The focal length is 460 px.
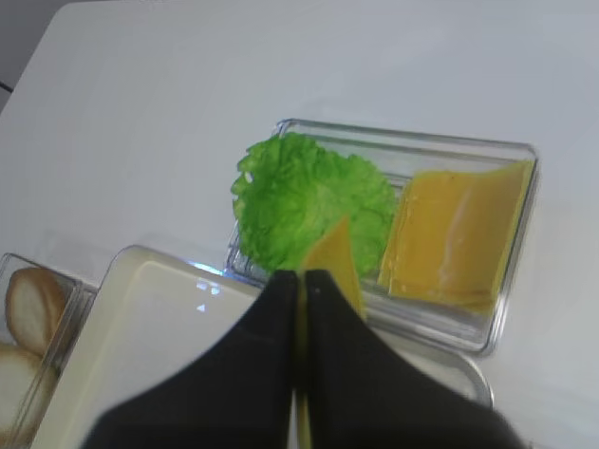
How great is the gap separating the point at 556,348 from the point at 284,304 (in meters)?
0.273

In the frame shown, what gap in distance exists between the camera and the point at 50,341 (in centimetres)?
45.7

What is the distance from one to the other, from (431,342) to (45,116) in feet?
2.063

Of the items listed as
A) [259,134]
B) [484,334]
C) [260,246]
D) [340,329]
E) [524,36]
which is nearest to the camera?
[340,329]

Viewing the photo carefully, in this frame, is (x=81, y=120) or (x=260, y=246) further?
(x=81, y=120)

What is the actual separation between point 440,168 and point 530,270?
0.322 feet

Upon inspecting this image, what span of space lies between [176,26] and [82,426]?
0.484 m

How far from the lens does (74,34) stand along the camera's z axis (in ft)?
2.366

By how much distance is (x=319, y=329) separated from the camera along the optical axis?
87 mm

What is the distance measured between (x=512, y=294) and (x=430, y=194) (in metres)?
0.089

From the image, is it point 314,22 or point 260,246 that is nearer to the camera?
point 260,246

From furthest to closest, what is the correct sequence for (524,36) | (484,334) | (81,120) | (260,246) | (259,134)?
(81,120) > (259,134) > (524,36) > (260,246) > (484,334)

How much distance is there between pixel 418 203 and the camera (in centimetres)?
33.6

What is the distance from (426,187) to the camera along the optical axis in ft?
1.112

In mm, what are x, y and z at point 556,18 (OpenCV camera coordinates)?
(212, -170, 379)

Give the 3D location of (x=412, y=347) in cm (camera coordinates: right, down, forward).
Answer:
(8.0, 8.7, 33.1)

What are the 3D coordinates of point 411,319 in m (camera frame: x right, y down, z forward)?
(0.079, 0.067, 0.331)

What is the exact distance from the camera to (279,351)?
78 millimetres

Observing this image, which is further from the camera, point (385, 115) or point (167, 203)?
point (167, 203)

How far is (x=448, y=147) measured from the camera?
1.251 feet

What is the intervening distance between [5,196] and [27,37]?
30.2cm

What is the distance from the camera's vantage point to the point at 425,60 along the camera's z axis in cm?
42.1

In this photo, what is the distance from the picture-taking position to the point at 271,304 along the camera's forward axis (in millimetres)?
97
